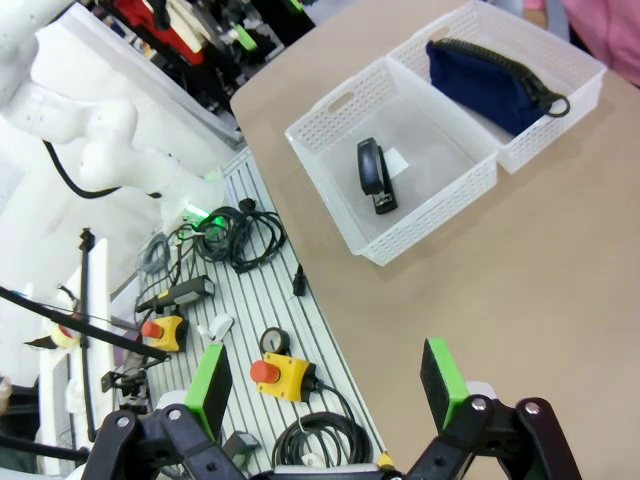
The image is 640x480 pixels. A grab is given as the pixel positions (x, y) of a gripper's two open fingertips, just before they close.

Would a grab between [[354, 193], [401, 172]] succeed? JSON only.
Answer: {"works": true}

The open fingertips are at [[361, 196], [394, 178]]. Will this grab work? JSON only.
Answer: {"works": true}

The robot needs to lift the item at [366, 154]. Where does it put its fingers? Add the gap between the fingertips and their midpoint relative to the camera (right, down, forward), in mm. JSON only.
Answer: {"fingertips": [[354, 184], [401, 179]], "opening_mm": 75, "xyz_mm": [82, -93, 513]}

